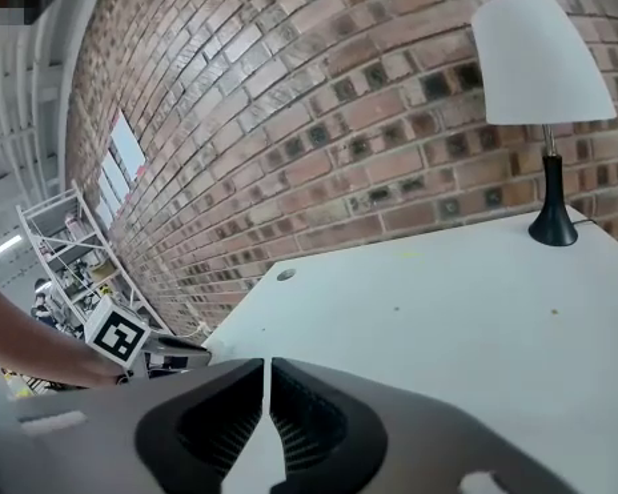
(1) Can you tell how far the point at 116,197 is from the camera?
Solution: Maybe 90.4 cm.
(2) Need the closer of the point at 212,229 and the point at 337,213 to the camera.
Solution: That's the point at 337,213.
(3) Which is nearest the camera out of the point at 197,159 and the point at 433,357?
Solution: The point at 433,357 is closer.
